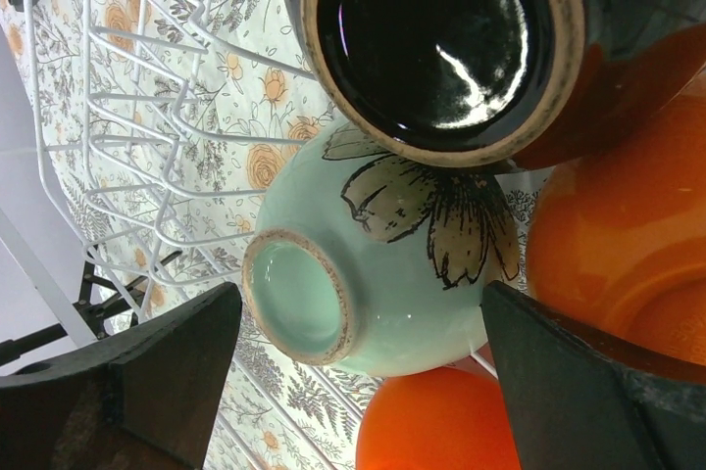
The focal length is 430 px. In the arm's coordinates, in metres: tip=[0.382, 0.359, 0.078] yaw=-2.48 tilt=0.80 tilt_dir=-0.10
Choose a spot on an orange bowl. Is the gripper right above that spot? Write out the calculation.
Orange bowl: pixel (652, 239)
Where the gripper would land: (361, 291)
Error right in the image ≈ 0.080 m
Error up in the image ≈ 0.038 m
Image right, in the arm's axes = (cos(yaw), sin(yaw)) = (cos(-2.48), sin(-2.48)) = (-0.789, -0.614)
Image up, in the arm's axes = (-sin(yaw), cos(yaw)) = (0.614, -0.789)
Move = error right · image right + error up · image up = 0.080 · (-0.789, -0.614) + 0.038 · (0.614, -0.789) = (-0.040, -0.079) m
Target = tip + move = (0.382, 0.359) + (-0.040, -0.079) = (0.342, 0.280) m
Length of the move = √((-0.040)² + (-0.079)²) = 0.089 m
Lined up (within 0.02 m)? 0.089 ≥ 0.02, so no
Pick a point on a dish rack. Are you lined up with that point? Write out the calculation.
Dish rack: pixel (147, 146)
Where the gripper would land: (361, 291)
Error right in the image ≈ -0.274 m
Error up in the image ≈ 0.023 m
Image right, in the arm's axes = (cos(yaw), sin(yaw)) = (cos(-2.48), sin(-2.48)) = (-0.789, -0.614)
Image up, in the arm's axes = (-sin(yaw), cos(yaw)) = (0.614, -0.789)
Move = error right · image right + error up · image up = -0.274 · (-0.789, -0.614) + 0.023 · (0.614, -0.789) = (0.230, 0.150) m
Target = tip + move = (0.382, 0.359) + (0.230, 0.150) = (0.612, 0.509) m
Length of the move = √(0.230² + 0.150²) = 0.275 m
Lined up (within 0.02 m)? 0.275 ≥ 0.02, so no
